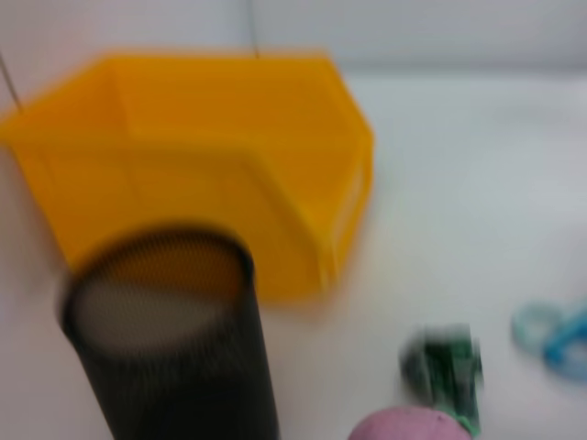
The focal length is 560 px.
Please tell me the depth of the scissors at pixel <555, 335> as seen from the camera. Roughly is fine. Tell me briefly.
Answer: About 32 cm.
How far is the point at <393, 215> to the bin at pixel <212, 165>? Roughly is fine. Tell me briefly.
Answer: Somewhere around 19 cm.
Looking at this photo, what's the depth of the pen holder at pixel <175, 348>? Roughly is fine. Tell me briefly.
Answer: Close to 21 cm.
